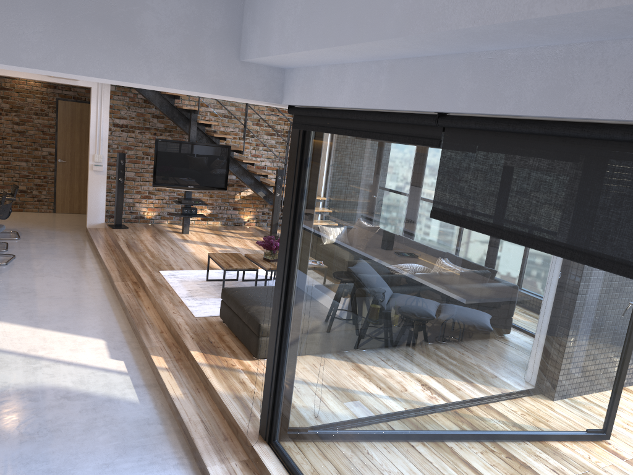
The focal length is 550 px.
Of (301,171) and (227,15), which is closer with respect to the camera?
(227,15)

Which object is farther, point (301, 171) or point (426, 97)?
point (301, 171)

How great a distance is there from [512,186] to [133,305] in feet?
16.2

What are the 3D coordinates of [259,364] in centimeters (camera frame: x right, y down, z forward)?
(-47, 98, 452)

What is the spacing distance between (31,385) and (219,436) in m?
1.63

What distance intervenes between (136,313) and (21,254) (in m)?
2.97

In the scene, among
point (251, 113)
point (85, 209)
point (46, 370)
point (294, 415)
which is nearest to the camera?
point (294, 415)

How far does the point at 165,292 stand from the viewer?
6.04 m

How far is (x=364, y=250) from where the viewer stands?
2539mm

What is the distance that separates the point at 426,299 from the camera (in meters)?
2.15

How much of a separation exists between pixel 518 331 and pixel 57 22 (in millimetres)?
2257

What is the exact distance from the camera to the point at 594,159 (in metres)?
1.42

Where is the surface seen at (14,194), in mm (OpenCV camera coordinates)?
(-4422, -753, 8027)

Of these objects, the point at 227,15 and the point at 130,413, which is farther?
the point at 130,413

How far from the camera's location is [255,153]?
1012 cm

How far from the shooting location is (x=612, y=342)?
1.48 meters

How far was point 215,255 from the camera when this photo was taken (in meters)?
6.45

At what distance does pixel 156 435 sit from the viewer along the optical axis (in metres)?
3.71

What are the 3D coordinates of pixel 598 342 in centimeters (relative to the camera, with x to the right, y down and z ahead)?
(78, 27, 152)

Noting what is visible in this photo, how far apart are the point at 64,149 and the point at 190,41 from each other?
8628mm

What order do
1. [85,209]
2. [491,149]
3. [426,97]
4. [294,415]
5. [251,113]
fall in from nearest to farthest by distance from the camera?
[491,149] → [426,97] → [294,415] → [251,113] → [85,209]

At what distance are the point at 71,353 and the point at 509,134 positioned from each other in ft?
14.1

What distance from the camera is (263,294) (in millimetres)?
5120
